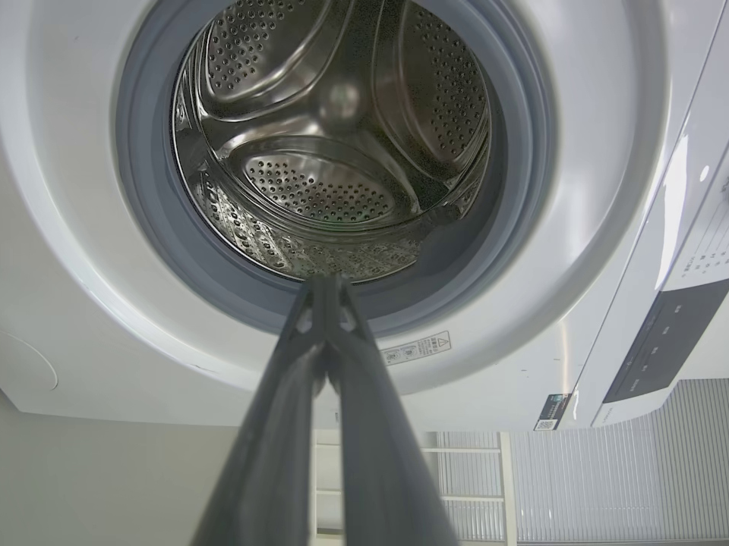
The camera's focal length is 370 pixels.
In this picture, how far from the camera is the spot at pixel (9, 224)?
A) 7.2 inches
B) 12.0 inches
B
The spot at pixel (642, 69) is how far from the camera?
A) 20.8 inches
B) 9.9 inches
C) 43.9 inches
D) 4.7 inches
B
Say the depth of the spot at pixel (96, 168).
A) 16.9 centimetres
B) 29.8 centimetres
B
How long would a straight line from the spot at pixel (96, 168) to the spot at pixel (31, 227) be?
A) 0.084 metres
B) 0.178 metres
A
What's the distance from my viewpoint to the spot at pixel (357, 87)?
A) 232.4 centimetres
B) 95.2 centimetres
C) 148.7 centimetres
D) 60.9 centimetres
D
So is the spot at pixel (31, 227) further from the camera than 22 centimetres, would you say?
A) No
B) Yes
B
